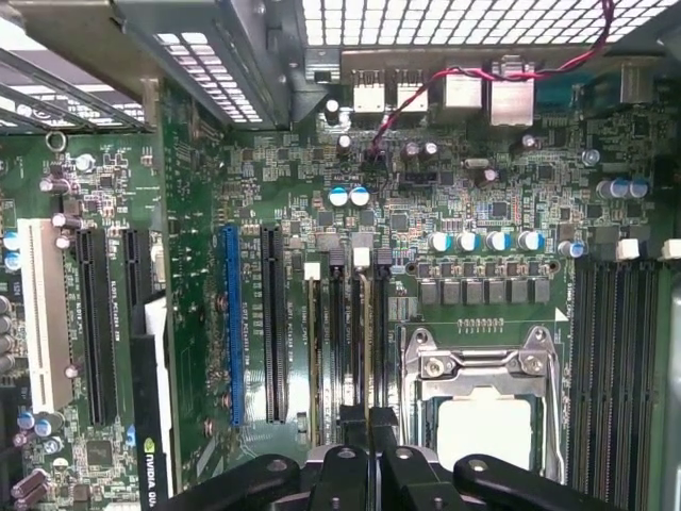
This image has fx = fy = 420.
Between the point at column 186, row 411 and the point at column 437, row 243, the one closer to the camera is the point at column 186, row 411.
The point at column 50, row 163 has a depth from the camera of 19 cm.
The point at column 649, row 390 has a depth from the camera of 20 cm.
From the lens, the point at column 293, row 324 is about 20 cm away.
